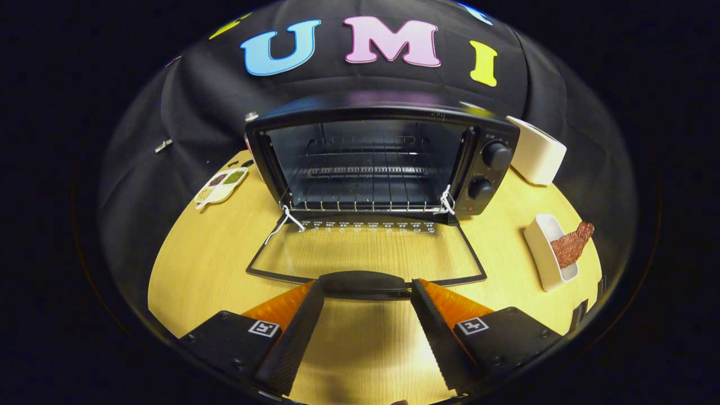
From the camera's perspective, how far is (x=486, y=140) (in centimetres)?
16.2

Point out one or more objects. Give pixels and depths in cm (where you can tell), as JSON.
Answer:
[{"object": "white box", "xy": [537, 152]}, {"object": "small white dish", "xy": [545, 253]}, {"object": "black toaster oven", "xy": [484, 140], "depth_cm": 16.2}, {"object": "wooden table", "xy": [202, 264]}, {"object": "wire rack", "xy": [363, 202]}]

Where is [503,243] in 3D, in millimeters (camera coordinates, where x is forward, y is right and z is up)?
(241, 231, -65)

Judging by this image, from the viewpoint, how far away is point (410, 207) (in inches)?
10.21

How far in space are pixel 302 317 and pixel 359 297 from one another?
0.110 meters

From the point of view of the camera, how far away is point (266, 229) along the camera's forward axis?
0.912 ft

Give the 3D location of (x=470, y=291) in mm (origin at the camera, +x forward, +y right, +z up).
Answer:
(194, 140, -125)

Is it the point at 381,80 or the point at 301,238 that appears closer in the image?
the point at 301,238

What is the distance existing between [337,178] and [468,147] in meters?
0.233

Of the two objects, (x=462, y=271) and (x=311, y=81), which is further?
(x=311, y=81)

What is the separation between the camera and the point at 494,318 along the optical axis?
0.062 metres

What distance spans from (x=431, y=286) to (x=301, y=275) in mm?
169

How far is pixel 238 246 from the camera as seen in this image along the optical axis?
0.256 m

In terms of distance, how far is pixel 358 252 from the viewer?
0.245m

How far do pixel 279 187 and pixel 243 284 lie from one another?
0.179m

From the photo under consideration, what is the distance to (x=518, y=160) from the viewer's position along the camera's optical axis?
14.89 inches

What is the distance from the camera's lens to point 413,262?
0.231m
